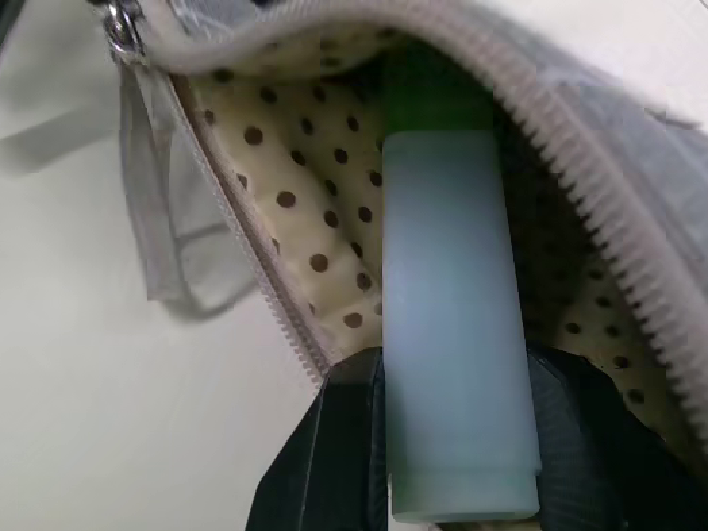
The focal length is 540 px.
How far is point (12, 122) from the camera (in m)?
0.153
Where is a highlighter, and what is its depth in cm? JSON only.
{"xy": [454, 324], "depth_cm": 8.5}
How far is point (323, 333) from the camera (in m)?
0.097
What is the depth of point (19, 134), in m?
0.152
